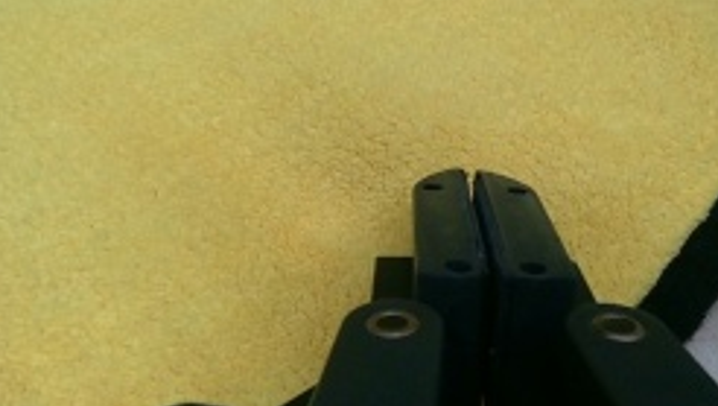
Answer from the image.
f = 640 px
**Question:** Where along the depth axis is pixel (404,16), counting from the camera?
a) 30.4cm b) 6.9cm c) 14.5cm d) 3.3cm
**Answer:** c

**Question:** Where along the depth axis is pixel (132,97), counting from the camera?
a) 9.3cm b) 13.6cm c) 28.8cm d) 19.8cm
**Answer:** b

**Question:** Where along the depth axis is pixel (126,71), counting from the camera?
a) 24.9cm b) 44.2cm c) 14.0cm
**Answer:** c

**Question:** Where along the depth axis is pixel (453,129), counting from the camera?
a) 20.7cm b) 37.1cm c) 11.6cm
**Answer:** c

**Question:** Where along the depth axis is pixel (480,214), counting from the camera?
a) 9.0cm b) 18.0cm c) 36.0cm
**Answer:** a

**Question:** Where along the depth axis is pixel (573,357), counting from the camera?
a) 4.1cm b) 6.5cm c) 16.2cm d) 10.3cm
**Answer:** b

